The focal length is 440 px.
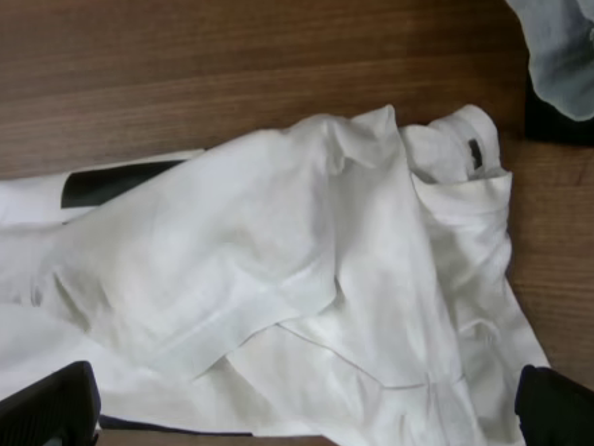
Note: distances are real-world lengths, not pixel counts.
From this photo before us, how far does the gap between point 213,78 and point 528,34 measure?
6.11 inches

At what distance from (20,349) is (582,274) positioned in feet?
0.967

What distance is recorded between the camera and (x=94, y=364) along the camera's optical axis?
0.767 feet

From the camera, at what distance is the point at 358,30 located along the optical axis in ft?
0.737

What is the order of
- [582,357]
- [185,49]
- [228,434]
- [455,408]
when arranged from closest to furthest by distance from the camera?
[455,408] → [582,357] → [228,434] → [185,49]

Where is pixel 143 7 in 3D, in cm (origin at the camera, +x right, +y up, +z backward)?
(-8.7, 12.3, -25.2)

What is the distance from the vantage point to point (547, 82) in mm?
170

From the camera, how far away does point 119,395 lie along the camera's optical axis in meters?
0.230

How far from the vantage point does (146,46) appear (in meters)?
0.250

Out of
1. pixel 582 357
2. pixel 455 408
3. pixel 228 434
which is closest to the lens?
pixel 455 408

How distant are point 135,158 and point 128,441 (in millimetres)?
154

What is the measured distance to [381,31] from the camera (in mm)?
222

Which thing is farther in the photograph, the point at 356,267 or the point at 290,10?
the point at 290,10

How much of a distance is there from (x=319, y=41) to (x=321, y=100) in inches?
1.26

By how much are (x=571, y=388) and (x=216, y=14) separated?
240 mm

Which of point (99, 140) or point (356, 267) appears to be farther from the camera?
point (99, 140)

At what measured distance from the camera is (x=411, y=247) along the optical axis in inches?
6.65

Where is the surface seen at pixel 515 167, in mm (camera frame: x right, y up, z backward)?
(105, 27, -205)

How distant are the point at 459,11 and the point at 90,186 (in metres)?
0.205

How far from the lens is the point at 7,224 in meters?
0.245

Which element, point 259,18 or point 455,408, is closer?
point 455,408

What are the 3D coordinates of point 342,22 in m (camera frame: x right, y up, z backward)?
(0.024, 0.105, -0.227)

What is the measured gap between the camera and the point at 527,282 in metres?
0.201
